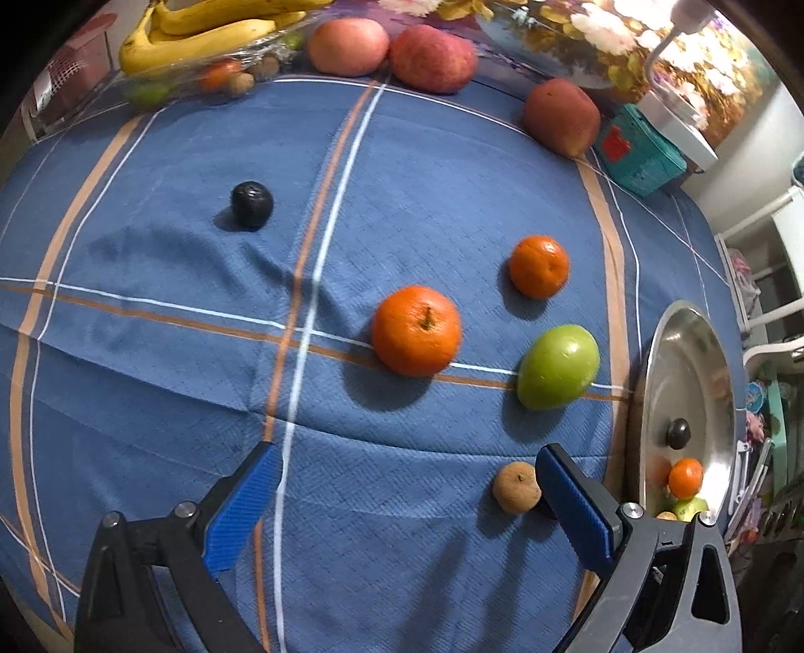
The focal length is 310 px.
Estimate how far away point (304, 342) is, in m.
0.138
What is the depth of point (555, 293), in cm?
16.1
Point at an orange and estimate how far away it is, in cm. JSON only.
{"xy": [417, 325], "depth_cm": 12.2}
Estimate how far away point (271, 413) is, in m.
0.127
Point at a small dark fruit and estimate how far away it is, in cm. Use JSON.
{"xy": [252, 200], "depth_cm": 13.0}
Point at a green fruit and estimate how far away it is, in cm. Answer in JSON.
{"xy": [559, 365], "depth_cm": 13.5}
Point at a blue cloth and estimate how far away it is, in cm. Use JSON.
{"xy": [160, 354], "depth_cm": 11.9}
